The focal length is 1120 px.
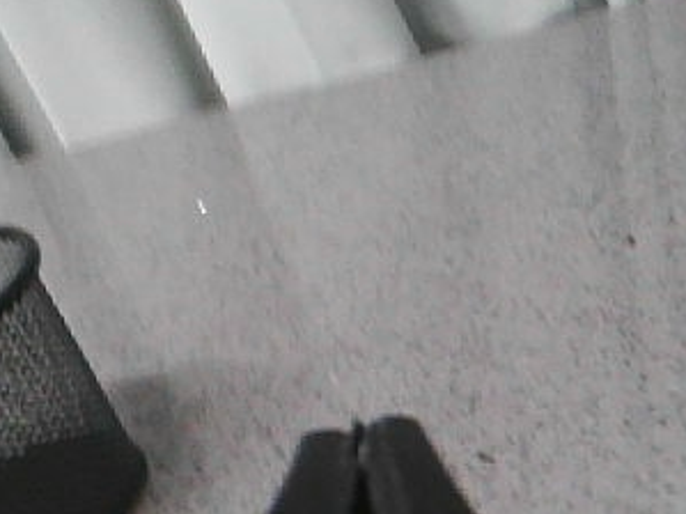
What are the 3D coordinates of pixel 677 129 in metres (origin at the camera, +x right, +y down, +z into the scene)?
(0.146, -0.056, 0.487)

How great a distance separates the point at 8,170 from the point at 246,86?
0.165m

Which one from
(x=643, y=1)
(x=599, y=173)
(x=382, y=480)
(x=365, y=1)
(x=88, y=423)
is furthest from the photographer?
(x=365, y=1)

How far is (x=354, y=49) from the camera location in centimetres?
68.7

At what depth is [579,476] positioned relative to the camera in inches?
13.10

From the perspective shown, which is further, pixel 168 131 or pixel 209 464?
pixel 168 131

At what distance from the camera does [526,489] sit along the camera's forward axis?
13.22 inches

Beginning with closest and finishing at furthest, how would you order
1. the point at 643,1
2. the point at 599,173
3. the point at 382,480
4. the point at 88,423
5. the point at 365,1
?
the point at 382,480, the point at 88,423, the point at 599,173, the point at 643,1, the point at 365,1

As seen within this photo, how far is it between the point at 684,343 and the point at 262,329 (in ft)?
0.572

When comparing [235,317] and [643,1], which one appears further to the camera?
[643,1]

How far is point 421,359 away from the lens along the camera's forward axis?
0.408m

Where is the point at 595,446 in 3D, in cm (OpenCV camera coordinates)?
(7.6, 5.7, 34.0)

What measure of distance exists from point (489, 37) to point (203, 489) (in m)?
0.407

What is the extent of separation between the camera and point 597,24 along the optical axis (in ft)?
2.012

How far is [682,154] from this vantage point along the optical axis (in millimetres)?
466

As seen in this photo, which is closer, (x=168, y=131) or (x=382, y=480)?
(x=382, y=480)

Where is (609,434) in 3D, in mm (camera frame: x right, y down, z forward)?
(81, 54, 343)

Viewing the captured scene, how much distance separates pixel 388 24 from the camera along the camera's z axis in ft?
2.251

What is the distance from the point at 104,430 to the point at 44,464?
0.030 m

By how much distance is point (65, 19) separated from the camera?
0.705 meters

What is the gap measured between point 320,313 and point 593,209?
119mm

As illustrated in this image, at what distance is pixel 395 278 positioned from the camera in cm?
46.1

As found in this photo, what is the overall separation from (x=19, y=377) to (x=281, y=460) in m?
0.093
